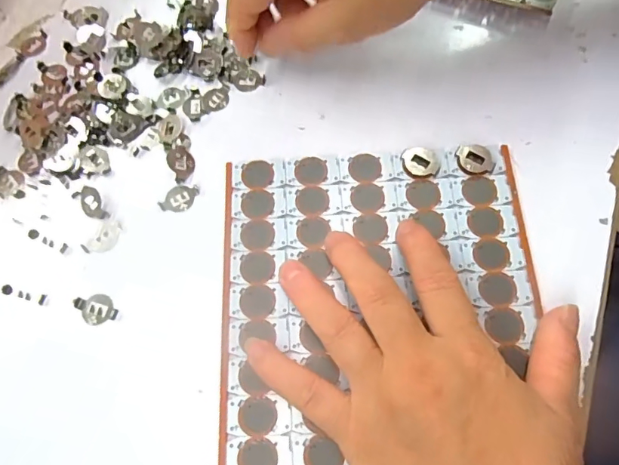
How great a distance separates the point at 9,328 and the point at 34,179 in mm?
87

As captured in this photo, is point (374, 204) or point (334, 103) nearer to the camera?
point (374, 204)

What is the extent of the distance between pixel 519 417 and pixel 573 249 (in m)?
0.104

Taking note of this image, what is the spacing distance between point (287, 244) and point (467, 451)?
0.427 feet

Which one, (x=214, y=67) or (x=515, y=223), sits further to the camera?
(x=214, y=67)

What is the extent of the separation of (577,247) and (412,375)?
119mm

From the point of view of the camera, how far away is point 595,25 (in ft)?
0.999

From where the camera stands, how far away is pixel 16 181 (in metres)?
0.286

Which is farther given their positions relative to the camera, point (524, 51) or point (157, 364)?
point (524, 51)

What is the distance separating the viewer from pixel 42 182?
0.930 feet

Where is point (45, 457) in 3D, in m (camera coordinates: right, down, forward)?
(-0.126, 0.108, 0.232)

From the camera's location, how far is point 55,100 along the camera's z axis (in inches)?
12.06

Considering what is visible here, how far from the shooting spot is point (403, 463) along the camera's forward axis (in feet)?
0.614

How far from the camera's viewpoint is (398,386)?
7.86 inches

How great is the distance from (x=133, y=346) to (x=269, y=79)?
17.5 centimetres

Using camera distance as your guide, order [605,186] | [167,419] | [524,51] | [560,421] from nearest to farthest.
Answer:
[560,421] < [167,419] < [605,186] < [524,51]

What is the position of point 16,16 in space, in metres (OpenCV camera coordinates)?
(-0.203, -0.150, 0.338)

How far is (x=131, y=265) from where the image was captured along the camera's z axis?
265 mm

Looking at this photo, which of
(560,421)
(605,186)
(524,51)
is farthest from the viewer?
(524,51)

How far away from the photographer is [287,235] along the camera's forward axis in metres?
0.262

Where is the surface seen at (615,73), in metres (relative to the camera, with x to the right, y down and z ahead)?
(0.183, -0.095, 0.292)

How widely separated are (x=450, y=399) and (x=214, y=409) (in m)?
0.112

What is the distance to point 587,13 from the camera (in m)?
0.308
